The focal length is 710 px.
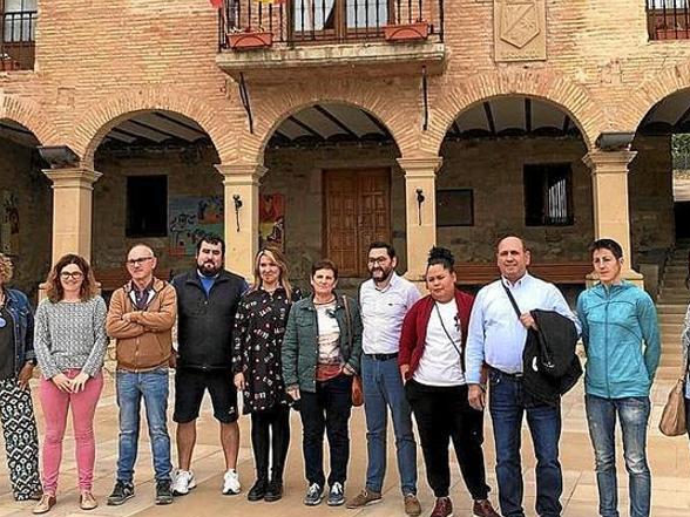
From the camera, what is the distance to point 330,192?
16.2m

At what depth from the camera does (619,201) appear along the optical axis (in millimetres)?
10949

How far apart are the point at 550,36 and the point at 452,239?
5.65 metres

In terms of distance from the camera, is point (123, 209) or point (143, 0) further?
point (123, 209)

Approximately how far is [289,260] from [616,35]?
8.36 m

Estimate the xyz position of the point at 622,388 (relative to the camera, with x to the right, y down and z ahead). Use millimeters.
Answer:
(1470, 690, 3720)

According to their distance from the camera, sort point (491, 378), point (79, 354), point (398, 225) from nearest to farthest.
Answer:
point (491, 378) → point (79, 354) → point (398, 225)

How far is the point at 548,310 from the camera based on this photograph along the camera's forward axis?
3867 millimetres

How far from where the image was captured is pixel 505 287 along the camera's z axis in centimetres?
402

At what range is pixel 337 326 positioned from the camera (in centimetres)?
466

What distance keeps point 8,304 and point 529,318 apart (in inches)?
138

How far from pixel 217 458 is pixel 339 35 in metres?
7.79

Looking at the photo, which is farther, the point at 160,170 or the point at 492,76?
the point at 160,170

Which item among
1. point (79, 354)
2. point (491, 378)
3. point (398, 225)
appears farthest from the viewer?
point (398, 225)

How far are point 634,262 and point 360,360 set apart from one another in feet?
38.1

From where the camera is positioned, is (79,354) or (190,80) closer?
(79,354)

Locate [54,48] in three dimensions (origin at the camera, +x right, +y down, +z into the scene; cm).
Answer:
(-494, -358, 1235)

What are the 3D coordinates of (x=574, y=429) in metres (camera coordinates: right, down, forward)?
(2.32, 1.73, 7.12)

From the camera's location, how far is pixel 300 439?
689 cm

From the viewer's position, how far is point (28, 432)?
4.93 metres

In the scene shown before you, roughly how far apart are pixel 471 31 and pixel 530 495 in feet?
27.5

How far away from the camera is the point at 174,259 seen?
16.8 m

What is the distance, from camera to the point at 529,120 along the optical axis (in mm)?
14458
